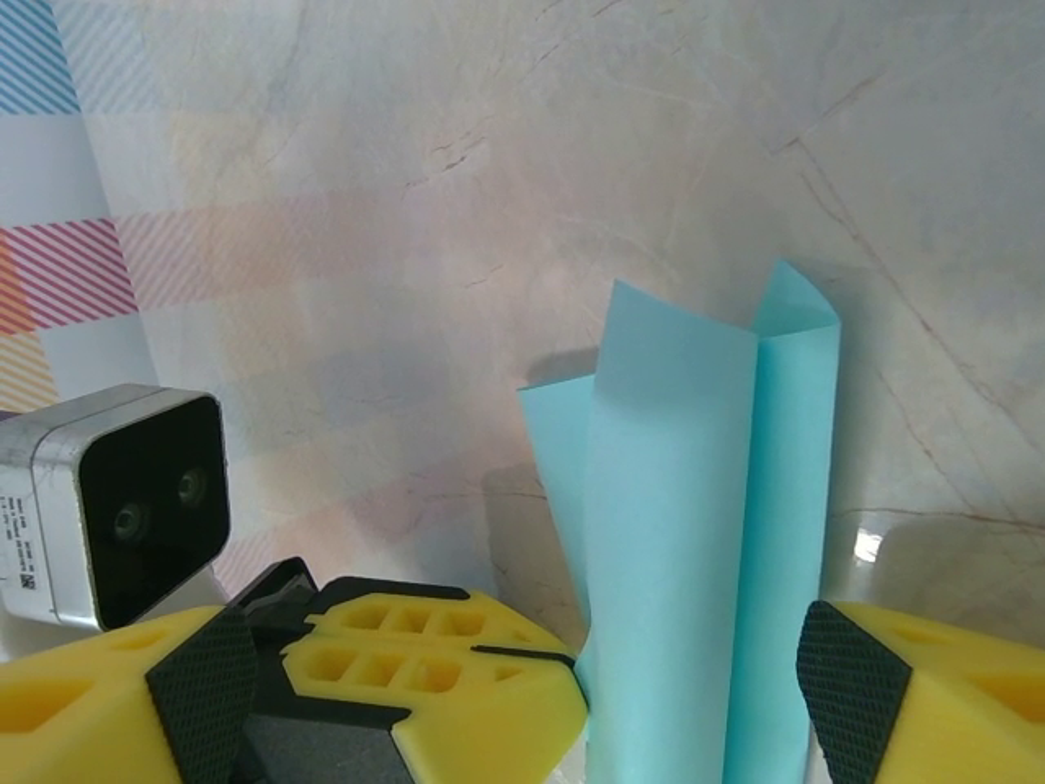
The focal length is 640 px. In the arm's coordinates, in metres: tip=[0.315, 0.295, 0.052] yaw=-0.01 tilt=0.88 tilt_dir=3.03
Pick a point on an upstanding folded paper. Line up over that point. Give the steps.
Upstanding folded paper: pixel (719, 539)
Spot straight below the gripper: (624, 575)
Offset right in the picture ≈ 0.012 m
Offset up in the picture ≈ 0.010 m
Picture right, in the arm's axes = (cos(yaw), sin(yaw)) = (cos(-0.01), sin(-0.01)) = (1.000, -0.010)
Picture up, in the arm's axes = (-sin(yaw), cos(yaw)) = (0.010, 1.000)
Move = offset right × picture right + offset up × picture up = 0.012 × (1.000, -0.010) + 0.010 × (0.010, 1.000) = (0.012, 0.010) m
New position = tip + move = (0.315, 0.295) + (0.012, 0.010) = (0.327, 0.305) m
Distance to move = √(0.012² + 0.010²) = 0.016 m
Lined up to begin with (within 0.02 m)? 0.016 < 0.02, so yes
